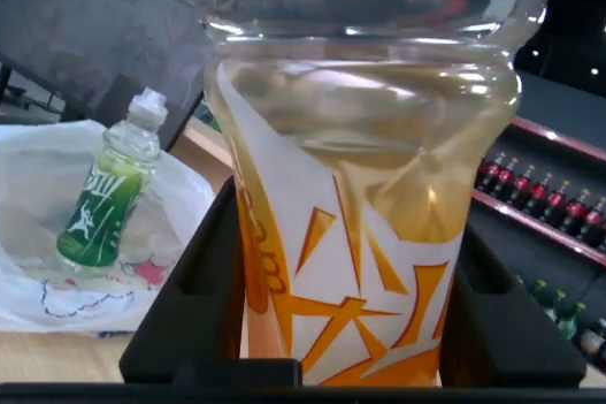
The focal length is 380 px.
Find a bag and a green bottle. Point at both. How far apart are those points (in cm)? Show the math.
Bag: at (6, 254), depth ≈ 40.3 cm
Green bottle: at (108, 197), depth ≈ 43.0 cm
Offset across the image ≈ 11.5 cm
Depth offset = 43.0 - 40.3 = 2.7 cm
Total distance = √(offset across the image² + depth offset²) = √(11.5² + 2.7²) = 11.8 cm
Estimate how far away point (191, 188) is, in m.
0.54
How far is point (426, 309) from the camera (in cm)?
8.0
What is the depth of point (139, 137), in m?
0.43
